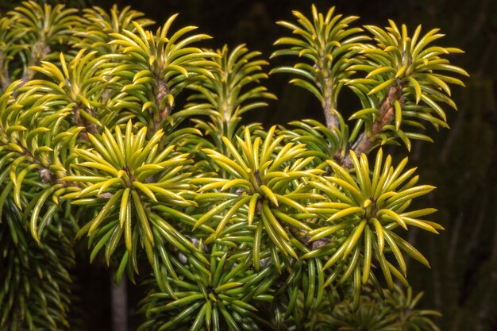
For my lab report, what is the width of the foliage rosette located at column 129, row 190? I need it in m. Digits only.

0.041

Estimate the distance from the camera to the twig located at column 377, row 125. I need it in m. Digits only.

0.231

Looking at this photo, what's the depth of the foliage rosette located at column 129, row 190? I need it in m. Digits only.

0.200

